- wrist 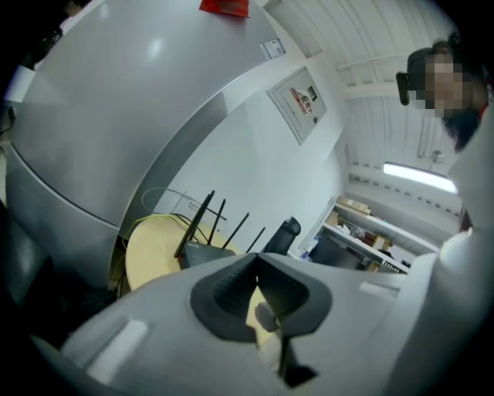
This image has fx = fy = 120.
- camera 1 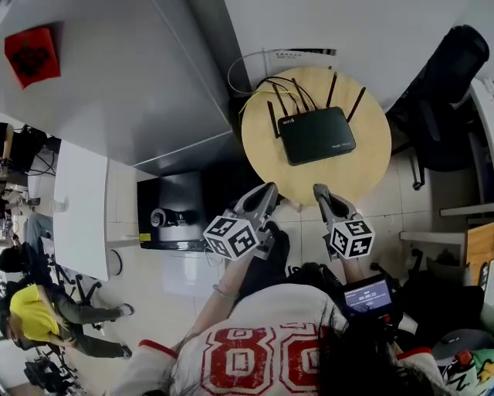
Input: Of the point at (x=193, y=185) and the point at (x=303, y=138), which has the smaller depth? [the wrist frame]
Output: The point at (x=193, y=185).
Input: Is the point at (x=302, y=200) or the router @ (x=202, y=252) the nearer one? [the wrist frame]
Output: The router @ (x=202, y=252).
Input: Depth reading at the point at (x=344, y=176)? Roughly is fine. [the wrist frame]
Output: 71 inches.
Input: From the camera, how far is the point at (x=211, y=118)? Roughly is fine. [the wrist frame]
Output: 25 inches.
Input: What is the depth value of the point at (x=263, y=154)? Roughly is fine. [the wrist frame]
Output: 27 inches.
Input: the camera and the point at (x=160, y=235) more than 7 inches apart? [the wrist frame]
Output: Yes.
